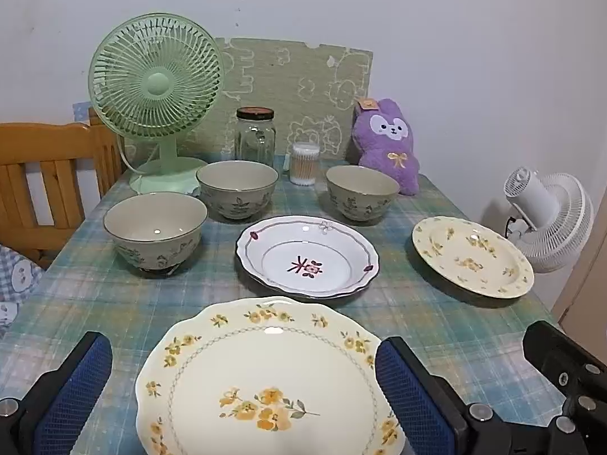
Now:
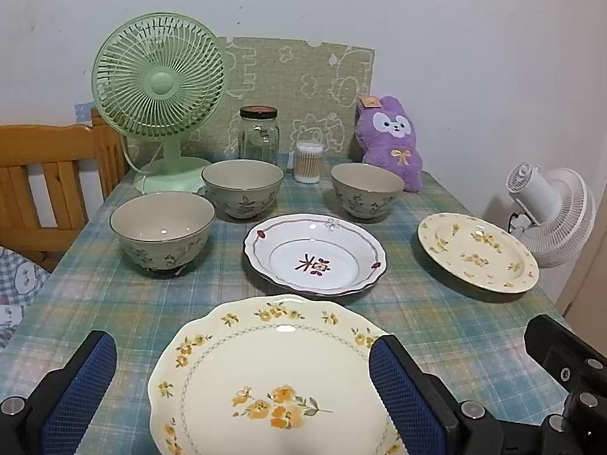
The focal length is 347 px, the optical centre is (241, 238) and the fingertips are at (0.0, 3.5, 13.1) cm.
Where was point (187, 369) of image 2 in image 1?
[175, 369]
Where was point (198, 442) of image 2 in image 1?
[184, 442]
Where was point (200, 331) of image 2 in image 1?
[189, 332]
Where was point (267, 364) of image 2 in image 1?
[256, 366]
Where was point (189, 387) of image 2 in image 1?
[177, 387]
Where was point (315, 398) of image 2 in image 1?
[303, 400]
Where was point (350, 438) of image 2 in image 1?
[337, 442]
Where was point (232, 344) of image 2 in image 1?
[221, 345]
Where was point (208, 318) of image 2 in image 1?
[198, 319]
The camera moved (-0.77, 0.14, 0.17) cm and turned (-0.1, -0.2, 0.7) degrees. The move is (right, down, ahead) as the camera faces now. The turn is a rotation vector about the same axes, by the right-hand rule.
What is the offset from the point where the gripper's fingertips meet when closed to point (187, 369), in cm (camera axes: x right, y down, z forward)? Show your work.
In image 1: (175, 369)
Lens distortion: small
With the camera's turn undone = (175, 369) rotated by (0.1, 0.2, -0.7) degrees = (178, 369)
Shift in x = 178 - 187 = -9 px, too small to triangulate
Estimated depth ≈ 27.4 cm
Right of the camera ≈ -4.6 cm
Down from the camera ≈ 11.0 cm
Offset = (right, down, depth) - fingertips = (-4.6, 11.0, 27.4) - (0.0, 3.5, 13.1) = (-4.6, 7.5, 14.3) cm
Between the fingers? no
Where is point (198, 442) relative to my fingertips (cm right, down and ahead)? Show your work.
In image 1: (184, 442)
Lens distortion: too large to triangulate
Estimated depth ≈ 22.2 cm
Right of the camera ≈ -3.2 cm
Down from the camera ≈ 15.1 cm
Offset = (right, down, depth) - fingertips = (-3.2, 15.1, 22.2) - (0.0, 3.5, 13.1) = (-3.2, 11.6, 9.1) cm
Between the fingers? no
